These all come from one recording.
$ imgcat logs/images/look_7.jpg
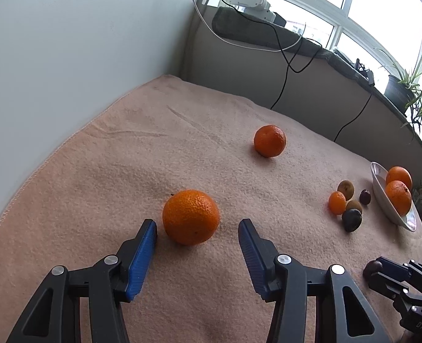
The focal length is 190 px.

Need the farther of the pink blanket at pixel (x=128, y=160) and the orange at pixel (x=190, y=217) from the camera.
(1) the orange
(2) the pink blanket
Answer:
(2) the pink blanket
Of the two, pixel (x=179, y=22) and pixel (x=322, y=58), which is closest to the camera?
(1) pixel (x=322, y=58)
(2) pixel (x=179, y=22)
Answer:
(2) pixel (x=179, y=22)
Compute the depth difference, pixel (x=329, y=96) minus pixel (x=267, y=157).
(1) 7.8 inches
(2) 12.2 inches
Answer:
(1) 7.8 inches
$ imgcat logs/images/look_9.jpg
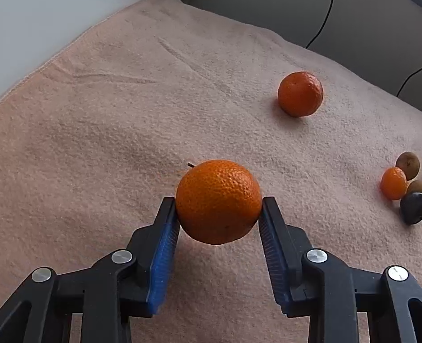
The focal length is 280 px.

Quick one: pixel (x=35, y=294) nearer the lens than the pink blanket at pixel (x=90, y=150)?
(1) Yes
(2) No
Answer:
(1) Yes
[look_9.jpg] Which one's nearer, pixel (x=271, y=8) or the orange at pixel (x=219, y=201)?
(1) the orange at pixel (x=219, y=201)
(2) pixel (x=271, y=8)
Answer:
(1) the orange at pixel (x=219, y=201)
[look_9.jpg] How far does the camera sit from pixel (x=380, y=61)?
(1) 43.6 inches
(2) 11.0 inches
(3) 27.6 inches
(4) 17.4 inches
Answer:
(4) 17.4 inches
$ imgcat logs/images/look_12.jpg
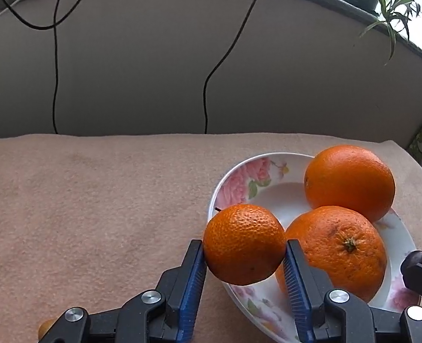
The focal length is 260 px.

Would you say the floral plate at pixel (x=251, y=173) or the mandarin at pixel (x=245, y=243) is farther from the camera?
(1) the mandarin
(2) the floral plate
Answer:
(2) the floral plate
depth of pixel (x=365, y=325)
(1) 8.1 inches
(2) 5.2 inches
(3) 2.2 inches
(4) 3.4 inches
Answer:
(3) 2.2 inches
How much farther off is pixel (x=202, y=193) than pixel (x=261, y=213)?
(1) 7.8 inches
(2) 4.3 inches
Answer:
(2) 4.3 inches
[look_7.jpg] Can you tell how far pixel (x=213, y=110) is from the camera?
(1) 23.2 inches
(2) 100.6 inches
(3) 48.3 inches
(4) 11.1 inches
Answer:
(4) 11.1 inches
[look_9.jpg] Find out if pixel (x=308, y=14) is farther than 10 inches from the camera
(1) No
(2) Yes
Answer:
(2) Yes
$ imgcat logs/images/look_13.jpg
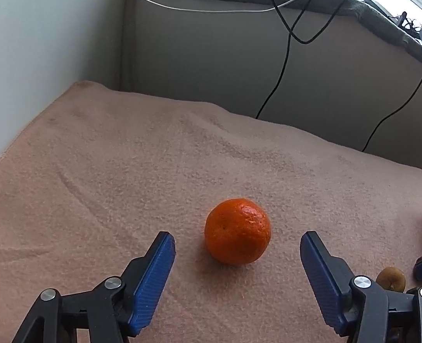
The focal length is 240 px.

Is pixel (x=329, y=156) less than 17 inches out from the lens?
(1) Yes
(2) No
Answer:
(1) Yes
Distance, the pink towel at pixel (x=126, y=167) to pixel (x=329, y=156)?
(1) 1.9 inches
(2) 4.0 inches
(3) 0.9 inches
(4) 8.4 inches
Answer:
(4) 8.4 inches
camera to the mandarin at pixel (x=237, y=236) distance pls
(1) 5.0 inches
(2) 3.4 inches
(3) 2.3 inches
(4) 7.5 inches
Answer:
(1) 5.0 inches
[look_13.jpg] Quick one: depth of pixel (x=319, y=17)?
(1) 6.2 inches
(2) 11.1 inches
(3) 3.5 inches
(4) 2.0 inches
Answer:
(2) 11.1 inches
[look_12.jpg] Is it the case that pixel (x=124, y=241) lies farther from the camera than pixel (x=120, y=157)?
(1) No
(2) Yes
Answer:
(1) No
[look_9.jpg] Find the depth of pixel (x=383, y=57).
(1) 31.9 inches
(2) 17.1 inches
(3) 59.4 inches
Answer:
(2) 17.1 inches
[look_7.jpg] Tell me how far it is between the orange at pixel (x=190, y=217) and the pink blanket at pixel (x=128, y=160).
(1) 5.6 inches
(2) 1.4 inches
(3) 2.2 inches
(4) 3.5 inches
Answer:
(4) 3.5 inches
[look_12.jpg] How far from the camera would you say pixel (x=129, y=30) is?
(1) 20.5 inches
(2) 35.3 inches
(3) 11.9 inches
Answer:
(3) 11.9 inches
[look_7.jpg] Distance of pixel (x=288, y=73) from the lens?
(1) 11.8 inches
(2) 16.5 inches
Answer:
(2) 16.5 inches
